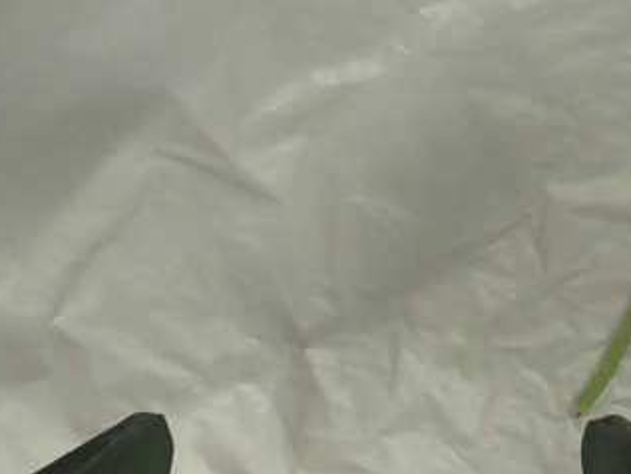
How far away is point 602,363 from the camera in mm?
281

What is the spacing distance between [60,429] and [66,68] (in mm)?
137

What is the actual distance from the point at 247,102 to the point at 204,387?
0.346 ft

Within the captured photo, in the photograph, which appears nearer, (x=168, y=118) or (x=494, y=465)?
(x=494, y=465)

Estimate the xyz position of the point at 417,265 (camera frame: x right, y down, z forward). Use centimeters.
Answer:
(3.6, 1.1, 30.3)

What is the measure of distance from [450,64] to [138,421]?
209 millimetres

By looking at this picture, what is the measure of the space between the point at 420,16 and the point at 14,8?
15.9 cm

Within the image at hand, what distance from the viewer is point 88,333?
320 millimetres

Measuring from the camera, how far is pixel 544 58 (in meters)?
0.30

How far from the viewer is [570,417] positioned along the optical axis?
28.3 centimetres

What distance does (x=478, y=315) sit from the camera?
29.5 centimetres

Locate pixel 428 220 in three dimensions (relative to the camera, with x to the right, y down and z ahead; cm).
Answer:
(4.0, -0.6, 30.4)

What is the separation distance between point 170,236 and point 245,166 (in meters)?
0.04

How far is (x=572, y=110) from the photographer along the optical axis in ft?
0.98

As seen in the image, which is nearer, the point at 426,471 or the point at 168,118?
the point at 426,471

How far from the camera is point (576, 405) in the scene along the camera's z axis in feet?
0.93

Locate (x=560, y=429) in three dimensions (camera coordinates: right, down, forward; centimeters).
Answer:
(8.4, 6.5, 28.3)

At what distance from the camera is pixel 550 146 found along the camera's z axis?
29.7 centimetres

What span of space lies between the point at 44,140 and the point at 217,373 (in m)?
0.11

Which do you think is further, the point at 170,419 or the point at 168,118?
the point at 168,118

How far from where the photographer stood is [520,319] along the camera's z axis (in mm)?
291
